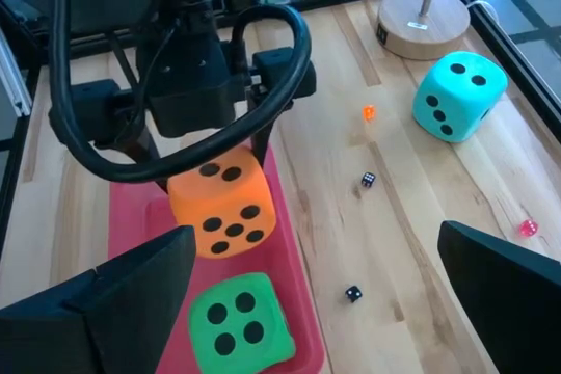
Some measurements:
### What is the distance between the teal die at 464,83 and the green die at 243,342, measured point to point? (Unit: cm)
Approximately 36.5 centimeters.

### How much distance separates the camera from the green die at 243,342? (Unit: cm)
Approximately 27.7 centimeters.

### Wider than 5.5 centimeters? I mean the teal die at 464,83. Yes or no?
Yes.

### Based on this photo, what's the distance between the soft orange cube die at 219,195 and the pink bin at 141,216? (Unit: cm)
Approximately 20.1 centimeters.

